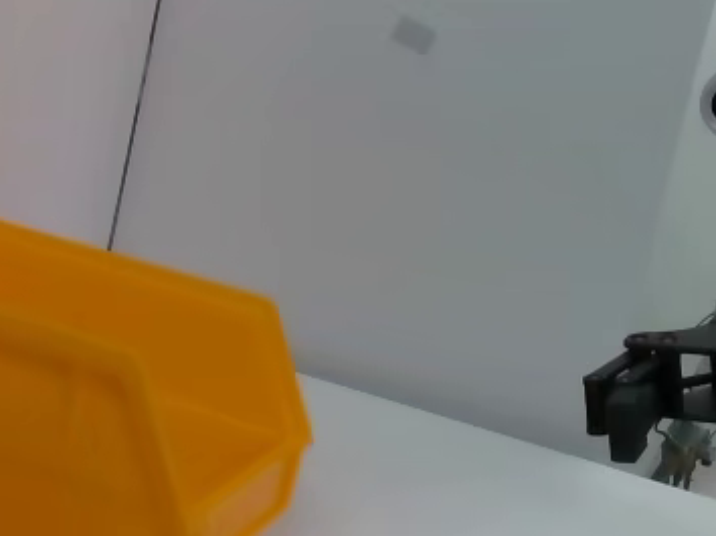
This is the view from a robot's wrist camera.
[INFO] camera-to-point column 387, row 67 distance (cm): 90
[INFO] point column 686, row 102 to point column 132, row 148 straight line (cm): 42
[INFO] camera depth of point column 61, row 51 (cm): 82
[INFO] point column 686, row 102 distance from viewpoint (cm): 85
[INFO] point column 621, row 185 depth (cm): 87
